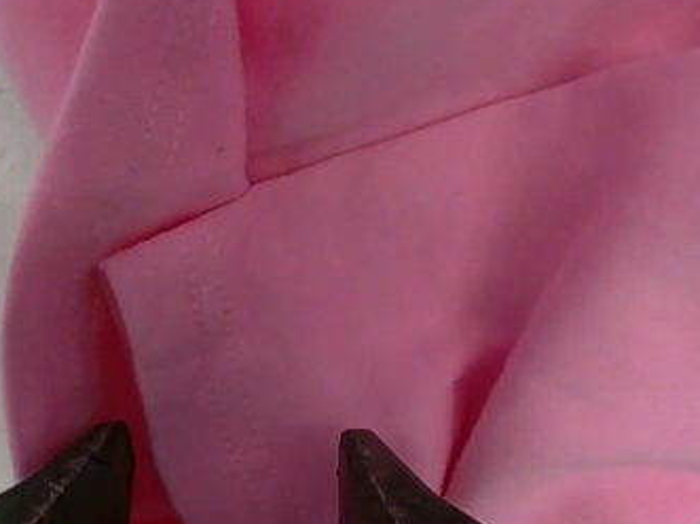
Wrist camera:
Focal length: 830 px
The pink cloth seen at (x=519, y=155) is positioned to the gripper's right.
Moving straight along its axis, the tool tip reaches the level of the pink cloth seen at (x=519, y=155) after 38mm.
